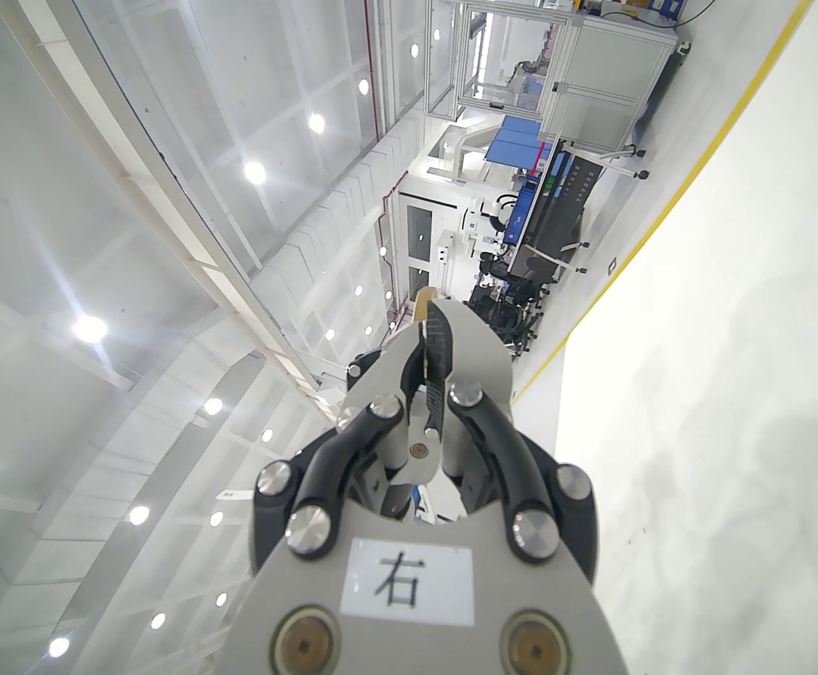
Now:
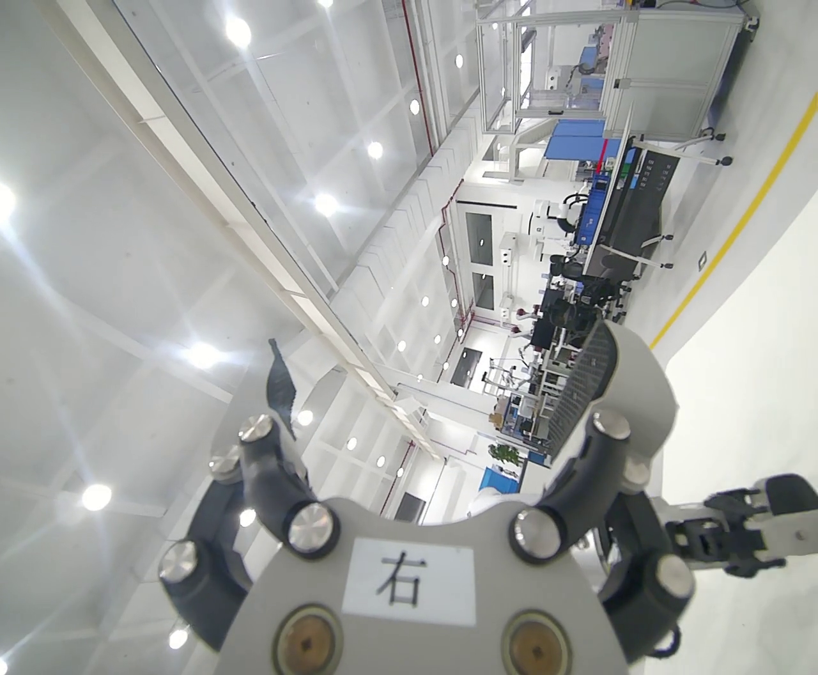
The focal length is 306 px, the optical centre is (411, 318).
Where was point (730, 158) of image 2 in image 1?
[646, 172]
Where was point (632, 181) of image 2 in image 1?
[558, 185]
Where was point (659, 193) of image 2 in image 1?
[580, 200]
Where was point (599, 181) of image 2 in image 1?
[529, 181]
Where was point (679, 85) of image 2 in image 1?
[610, 98]
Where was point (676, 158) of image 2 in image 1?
[600, 167]
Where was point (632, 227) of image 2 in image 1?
[555, 230]
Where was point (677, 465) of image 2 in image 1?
[570, 444]
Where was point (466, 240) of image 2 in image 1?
[406, 233]
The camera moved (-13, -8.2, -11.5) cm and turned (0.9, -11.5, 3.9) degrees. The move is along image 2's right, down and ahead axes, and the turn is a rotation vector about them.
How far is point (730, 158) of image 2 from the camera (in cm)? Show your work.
Same point in image 1: (646, 172)
Lens distortion: too large to triangulate
Depth by eye ≈ 190.9 cm
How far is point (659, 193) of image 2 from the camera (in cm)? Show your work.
Same point in image 1: (580, 200)
Lens distortion: too large to triangulate
Depth by eye ≈ 245.2 cm
